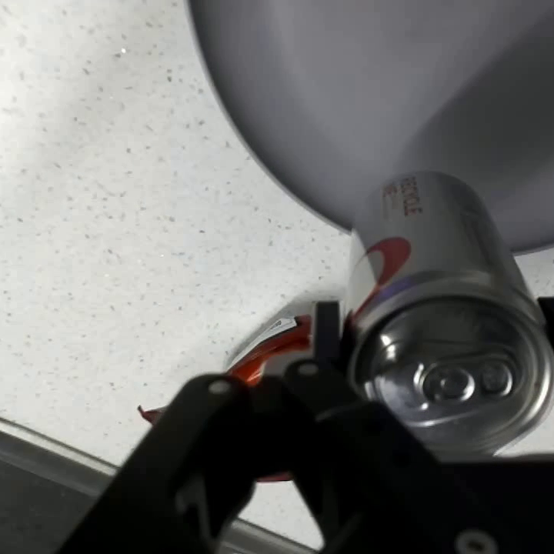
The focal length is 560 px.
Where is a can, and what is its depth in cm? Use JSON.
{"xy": [452, 360], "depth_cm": 14.2}
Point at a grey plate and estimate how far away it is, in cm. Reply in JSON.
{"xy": [551, 98], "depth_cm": 26.5}
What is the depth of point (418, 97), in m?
0.263
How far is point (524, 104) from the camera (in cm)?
26.6
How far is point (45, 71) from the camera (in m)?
0.253
